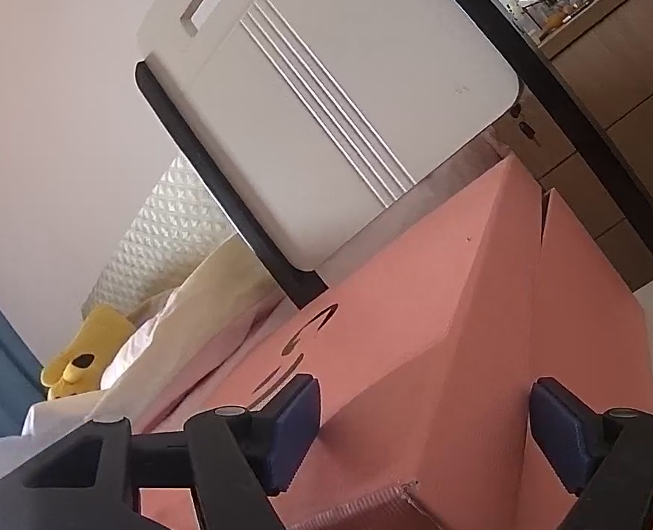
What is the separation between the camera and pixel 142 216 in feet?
5.759

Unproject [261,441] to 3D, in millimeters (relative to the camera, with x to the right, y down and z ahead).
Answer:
(-13, 33, 100)

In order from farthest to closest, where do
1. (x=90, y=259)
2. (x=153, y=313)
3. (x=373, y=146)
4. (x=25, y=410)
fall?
1. (x=25, y=410)
2. (x=90, y=259)
3. (x=153, y=313)
4. (x=373, y=146)

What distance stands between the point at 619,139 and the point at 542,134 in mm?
122

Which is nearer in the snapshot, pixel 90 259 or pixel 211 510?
pixel 211 510

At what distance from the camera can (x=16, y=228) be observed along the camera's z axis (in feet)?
7.523

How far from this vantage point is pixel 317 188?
0.498m

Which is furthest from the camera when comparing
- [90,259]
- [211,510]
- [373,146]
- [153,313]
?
[90,259]

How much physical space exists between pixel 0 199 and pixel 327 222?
236.1cm

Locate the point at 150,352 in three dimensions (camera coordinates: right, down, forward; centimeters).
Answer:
(-17.8, 8.7, 53.5)

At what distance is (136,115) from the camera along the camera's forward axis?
1678 mm

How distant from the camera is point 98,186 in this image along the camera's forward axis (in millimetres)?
1891

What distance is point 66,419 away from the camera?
1.833 ft

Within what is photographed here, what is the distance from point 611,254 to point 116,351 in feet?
3.998

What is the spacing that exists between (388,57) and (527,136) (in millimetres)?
450

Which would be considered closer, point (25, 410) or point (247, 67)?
point (247, 67)

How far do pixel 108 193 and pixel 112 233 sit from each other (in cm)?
15.6

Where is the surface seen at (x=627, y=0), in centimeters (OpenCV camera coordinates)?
(42.2, -38.8, 65.3)

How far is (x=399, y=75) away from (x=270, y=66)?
4.95 inches

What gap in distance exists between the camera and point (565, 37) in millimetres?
718

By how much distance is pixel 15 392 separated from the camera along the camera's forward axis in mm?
2586

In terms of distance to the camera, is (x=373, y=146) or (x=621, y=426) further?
(x=373, y=146)

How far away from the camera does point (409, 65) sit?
411 millimetres
